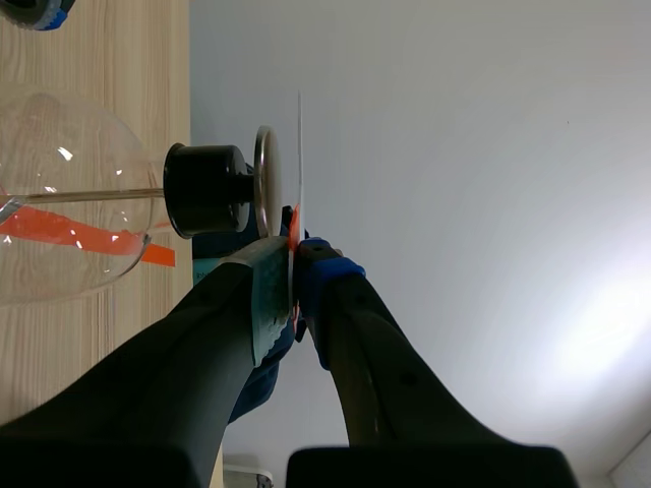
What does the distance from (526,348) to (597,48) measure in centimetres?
101.5

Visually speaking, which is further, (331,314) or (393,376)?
(331,314)

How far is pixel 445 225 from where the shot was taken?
112.5 centimetres

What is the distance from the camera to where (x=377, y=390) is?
6.4cm

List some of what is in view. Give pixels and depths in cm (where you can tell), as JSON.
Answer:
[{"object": "metal top disc", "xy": [262, 178], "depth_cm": 14.8}, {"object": "white sheet", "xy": [300, 142]}]

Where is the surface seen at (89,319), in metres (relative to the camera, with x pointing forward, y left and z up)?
(0.286, 0.177, -0.057)

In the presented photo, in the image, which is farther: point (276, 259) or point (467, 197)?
point (467, 197)

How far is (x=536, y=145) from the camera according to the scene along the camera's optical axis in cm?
99.9

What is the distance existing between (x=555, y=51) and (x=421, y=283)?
70.6cm

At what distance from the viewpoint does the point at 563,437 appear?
1889 mm

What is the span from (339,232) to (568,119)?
64.5 cm

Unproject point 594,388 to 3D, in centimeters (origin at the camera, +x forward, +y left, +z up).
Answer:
(162.8, -108.9, -61.2)

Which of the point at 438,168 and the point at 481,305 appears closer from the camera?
the point at 438,168

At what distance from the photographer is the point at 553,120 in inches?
38.06

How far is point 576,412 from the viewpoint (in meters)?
1.746

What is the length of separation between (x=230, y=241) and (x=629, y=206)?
1109mm

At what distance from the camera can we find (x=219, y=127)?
0.962 metres

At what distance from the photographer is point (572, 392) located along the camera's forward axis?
1.645 metres
